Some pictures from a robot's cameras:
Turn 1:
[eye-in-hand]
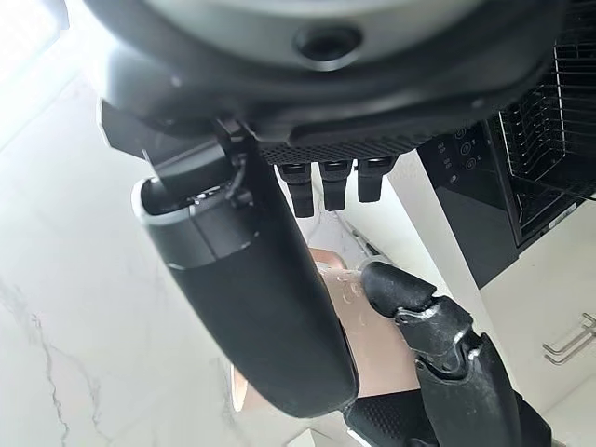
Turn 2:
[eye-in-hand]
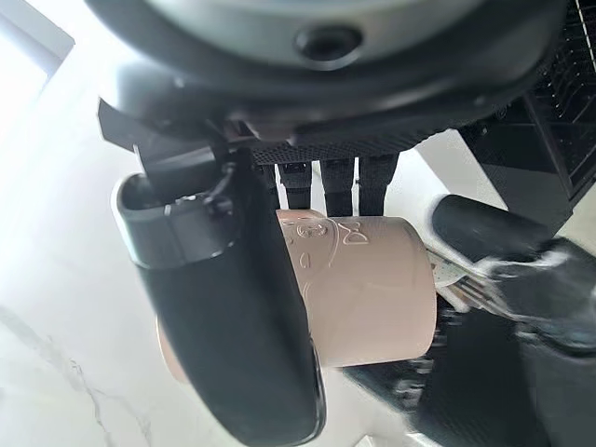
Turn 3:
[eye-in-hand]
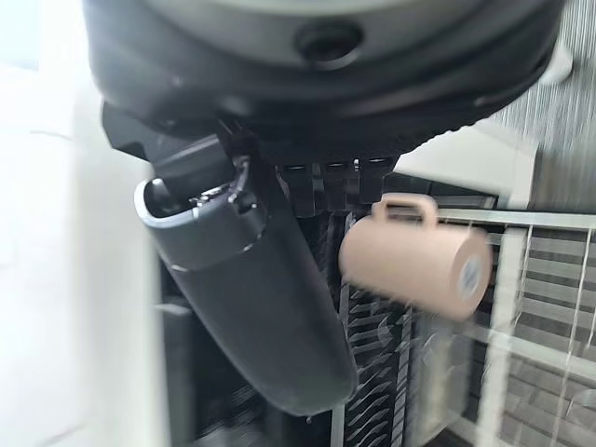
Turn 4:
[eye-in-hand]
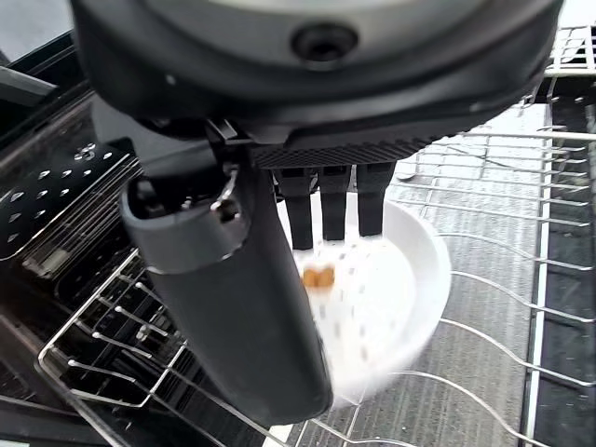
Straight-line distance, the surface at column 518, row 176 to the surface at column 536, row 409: 216 millimeters.
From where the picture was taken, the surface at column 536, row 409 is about 182 millimeters away.
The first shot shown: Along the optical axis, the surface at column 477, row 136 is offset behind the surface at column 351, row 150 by 285 millimeters.
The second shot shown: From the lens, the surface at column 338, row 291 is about 102 millimeters away.
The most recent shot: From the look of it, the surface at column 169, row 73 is 43 millimeters from the camera.
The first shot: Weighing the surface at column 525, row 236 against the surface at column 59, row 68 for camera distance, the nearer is the surface at column 525, row 236.
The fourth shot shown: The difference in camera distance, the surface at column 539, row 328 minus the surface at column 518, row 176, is -80 millimeters.
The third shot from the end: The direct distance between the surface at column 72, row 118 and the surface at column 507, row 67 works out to 800 millimeters.
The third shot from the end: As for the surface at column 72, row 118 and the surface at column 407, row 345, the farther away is the surface at column 72, row 118.
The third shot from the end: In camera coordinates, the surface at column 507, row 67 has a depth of 46 millimeters.
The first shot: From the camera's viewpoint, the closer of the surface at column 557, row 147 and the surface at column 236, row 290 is the surface at column 236, row 290.
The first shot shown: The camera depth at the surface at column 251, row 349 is 84 millimeters.
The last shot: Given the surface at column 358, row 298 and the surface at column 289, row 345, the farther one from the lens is the surface at column 358, row 298.
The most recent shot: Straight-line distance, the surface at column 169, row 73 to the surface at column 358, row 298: 180 millimeters.
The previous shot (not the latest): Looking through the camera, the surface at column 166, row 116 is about 54 millimeters away.
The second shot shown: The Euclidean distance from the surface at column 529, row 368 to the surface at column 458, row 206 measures 68 millimeters.
